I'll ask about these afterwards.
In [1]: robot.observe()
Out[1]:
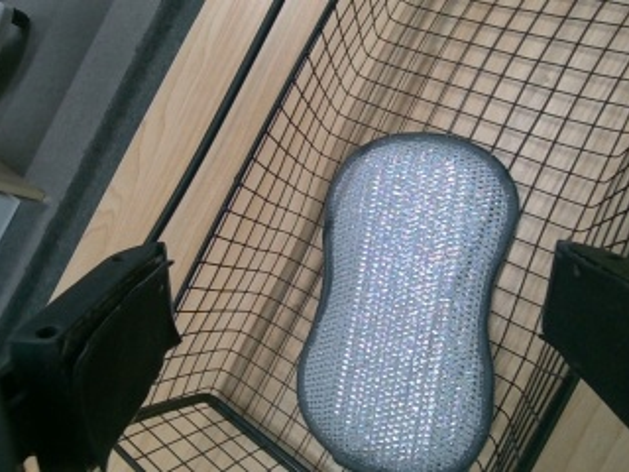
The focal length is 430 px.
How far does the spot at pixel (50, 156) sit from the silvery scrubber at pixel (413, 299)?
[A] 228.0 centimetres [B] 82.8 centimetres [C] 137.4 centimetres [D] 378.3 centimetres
[C] 137.4 centimetres
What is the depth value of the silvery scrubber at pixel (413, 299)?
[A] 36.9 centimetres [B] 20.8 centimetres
[B] 20.8 centimetres
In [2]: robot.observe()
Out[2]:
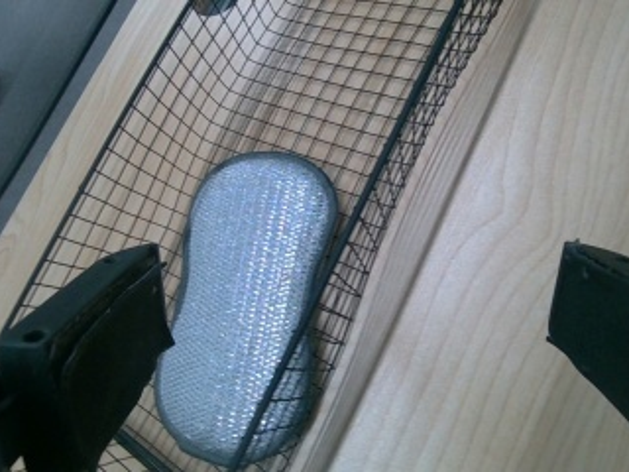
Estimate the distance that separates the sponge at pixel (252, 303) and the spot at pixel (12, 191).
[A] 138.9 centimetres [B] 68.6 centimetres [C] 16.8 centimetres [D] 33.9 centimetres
[A] 138.9 centimetres
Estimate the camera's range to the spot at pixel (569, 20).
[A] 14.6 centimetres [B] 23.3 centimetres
[B] 23.3 centimetres
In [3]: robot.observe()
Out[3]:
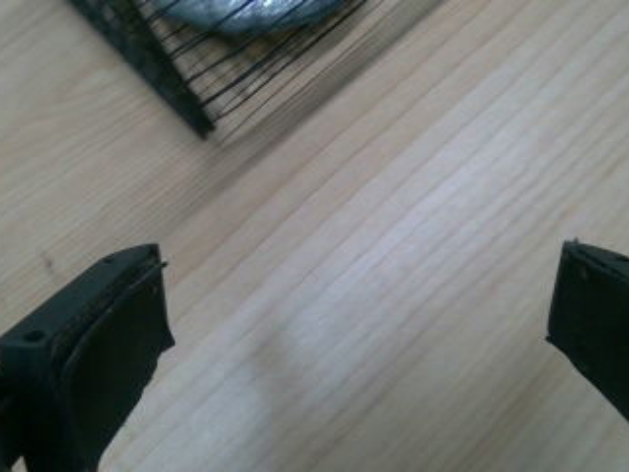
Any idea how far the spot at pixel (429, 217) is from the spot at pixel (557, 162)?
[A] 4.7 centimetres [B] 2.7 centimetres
[A] 4.7 centimetres
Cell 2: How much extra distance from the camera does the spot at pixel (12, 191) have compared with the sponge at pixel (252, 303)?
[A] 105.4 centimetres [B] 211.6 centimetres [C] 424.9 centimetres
[A] 105.4 centimetres
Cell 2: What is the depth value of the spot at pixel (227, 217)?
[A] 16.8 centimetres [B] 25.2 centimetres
[B] 25.2 centimetres
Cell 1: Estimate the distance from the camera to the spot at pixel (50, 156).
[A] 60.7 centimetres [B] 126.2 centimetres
[B] 126.2 centimetres
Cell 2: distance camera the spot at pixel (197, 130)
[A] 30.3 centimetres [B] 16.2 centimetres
[A] 30.3 centimetres
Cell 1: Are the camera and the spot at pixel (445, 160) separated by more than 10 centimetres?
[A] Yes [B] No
[A] Yes
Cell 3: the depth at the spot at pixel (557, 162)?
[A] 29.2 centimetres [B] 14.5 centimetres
[B] 14.5 centimetres
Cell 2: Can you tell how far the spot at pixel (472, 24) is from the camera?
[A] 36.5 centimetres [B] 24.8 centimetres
[B] 24.8 centimetres
